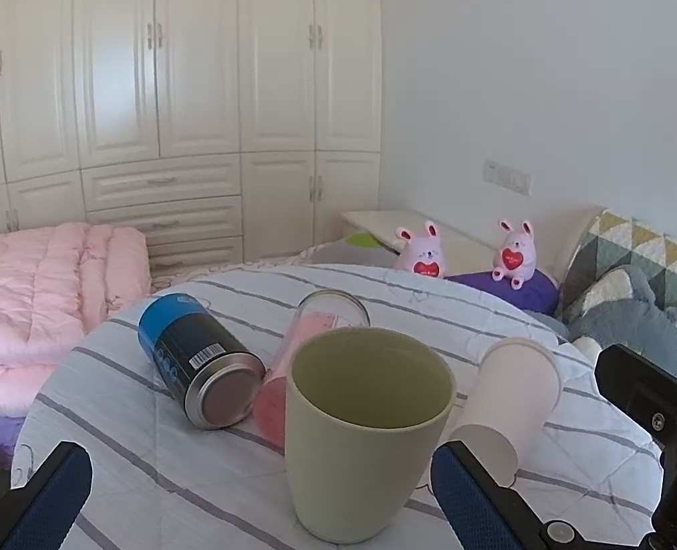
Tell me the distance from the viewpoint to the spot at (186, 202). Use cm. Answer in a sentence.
It's roughly 191.3 centimeters from the lens.
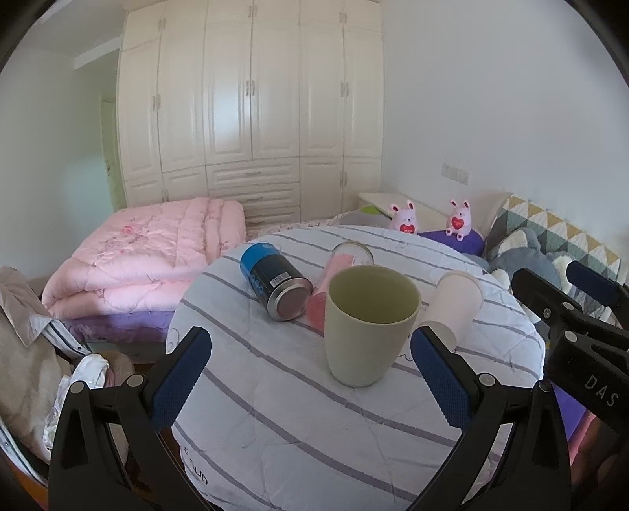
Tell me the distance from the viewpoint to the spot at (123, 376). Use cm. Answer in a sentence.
It's roughly 44.6 centimeters from the lens.
